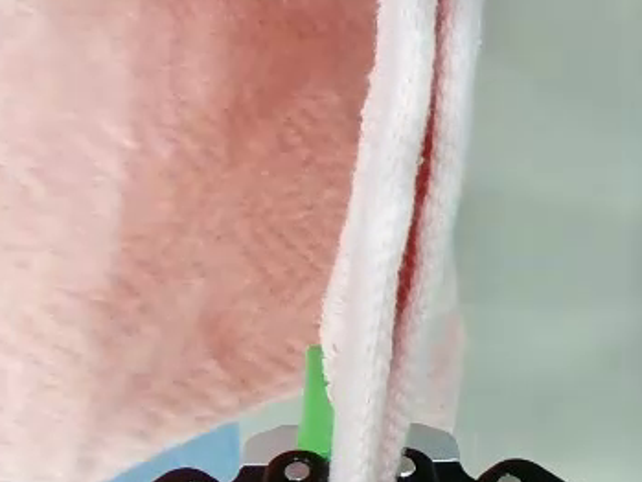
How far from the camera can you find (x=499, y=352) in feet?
1.767

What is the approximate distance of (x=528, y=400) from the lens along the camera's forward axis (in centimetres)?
53.7

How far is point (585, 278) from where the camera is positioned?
19.43 inches

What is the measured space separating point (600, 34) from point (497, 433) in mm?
344

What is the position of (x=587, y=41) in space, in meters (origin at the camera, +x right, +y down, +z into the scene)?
(0.196, -0.146, 0.450)

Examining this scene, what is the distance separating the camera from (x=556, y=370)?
1.709ft

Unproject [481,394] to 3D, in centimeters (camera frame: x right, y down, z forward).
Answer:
(13.7, 13.4, 55.6)

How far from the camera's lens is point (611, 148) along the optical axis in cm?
46.2

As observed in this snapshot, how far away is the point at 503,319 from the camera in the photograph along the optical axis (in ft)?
1.741

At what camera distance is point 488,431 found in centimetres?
56.0

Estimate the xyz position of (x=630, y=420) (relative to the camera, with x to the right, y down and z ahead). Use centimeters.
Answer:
(25.5, 15.2, 50.2)

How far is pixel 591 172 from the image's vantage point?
47.2 centimetres

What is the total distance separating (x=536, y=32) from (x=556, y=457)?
0.357 meters

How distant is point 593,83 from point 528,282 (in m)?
0.164

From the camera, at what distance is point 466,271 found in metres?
0.534
